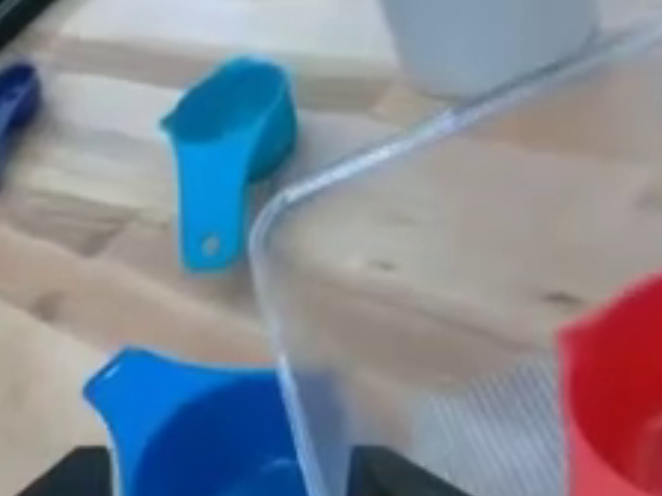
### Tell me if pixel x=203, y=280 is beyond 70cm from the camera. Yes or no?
No

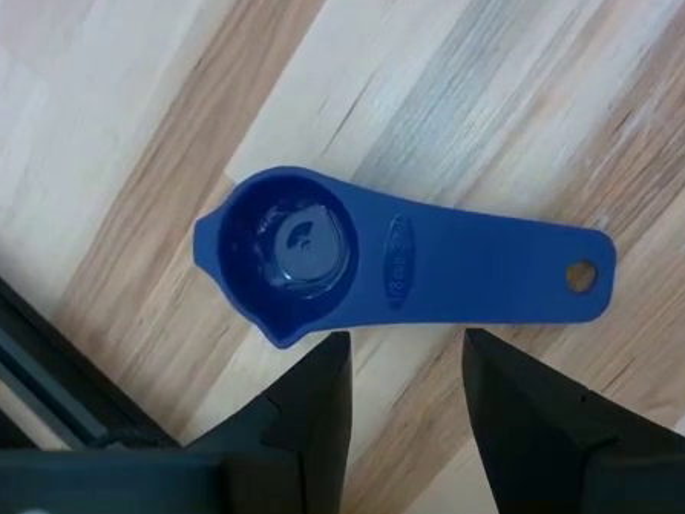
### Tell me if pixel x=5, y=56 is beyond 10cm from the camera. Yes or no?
Yes

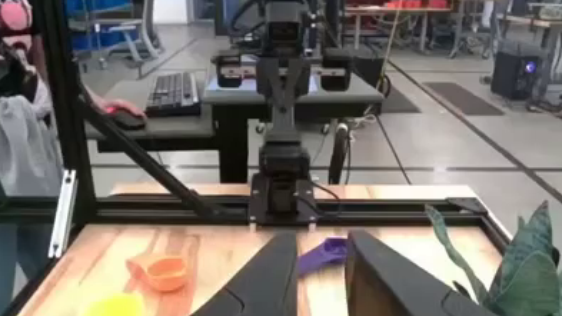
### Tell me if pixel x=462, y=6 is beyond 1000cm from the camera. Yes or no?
No

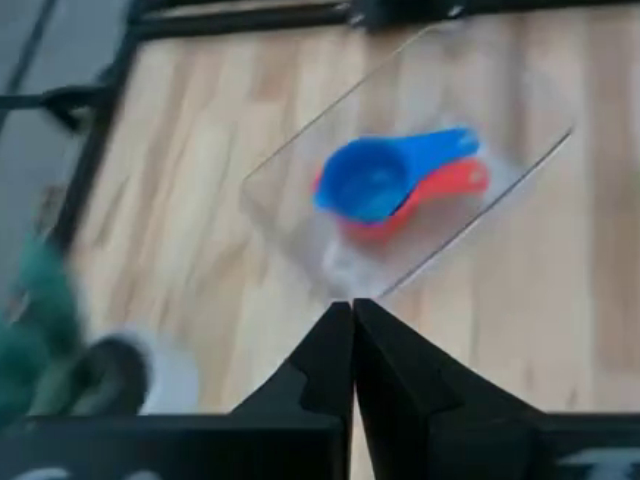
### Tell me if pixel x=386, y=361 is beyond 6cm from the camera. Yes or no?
Yes

